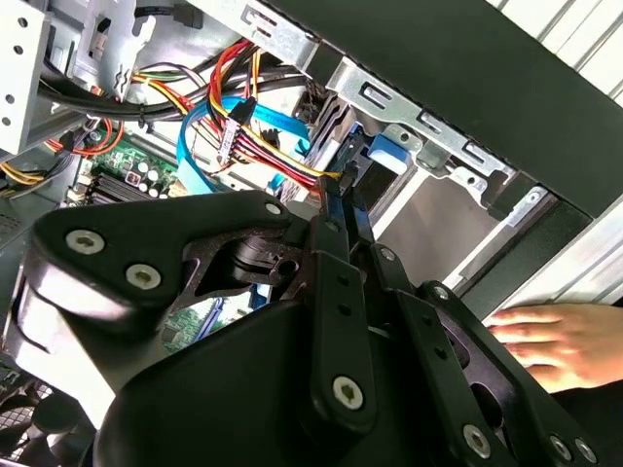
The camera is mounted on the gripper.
The z-distance from the camera to the point at column 445, row 296 is 12 centimetres.
The z-distance from the camera to the point at column 125, row 246 is 7 centimetres.
The z-distance from the camera to the point at column 258, row 89 is 23 centimetres.
The z-distance from the camera to the point at column 96, row 89 is 27 centimetres.
The z-distance from the camera to the point at column 280, row 260 is 11 centimetres.
The z-distance from the camera to the point at column 504, row 84 is 13 centimetres.
As the crow flies, the point at column 117, row 272 to the point at column 504, row 84 is 13 centimetres.
Along the camera's viewing axis, the point at column 117, row 272 is 7 centimetres out.
